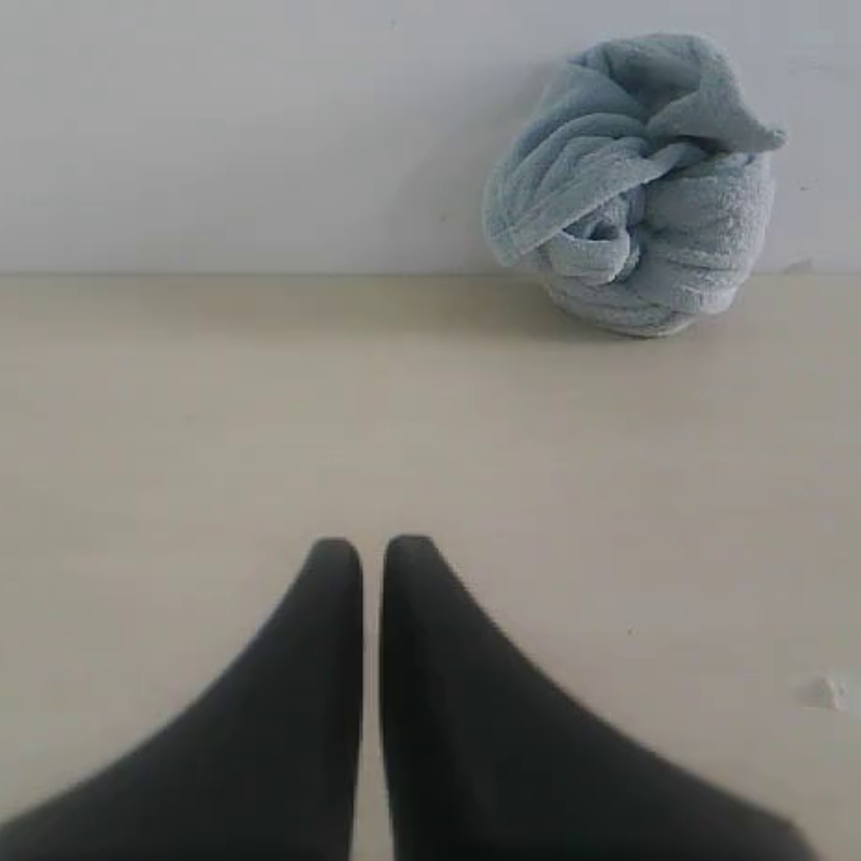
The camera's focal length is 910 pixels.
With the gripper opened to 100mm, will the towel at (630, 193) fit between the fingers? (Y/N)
N
